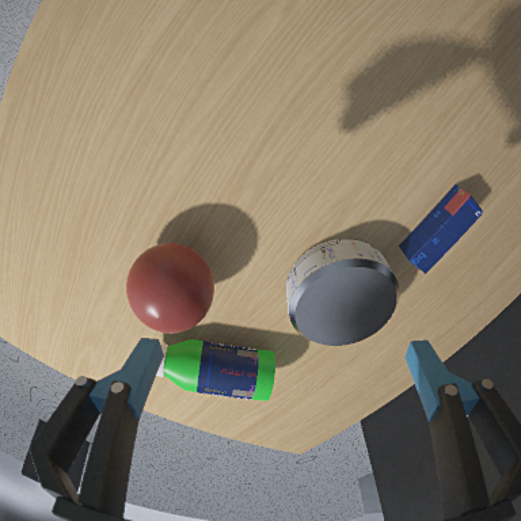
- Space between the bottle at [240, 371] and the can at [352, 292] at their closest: 42 millimeters
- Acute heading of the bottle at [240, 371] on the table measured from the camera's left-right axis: 13 deg
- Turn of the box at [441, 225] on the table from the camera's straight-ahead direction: 35 deg
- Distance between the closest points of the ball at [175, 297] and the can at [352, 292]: 53 millimeters
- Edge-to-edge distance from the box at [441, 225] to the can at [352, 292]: 15 millimeters
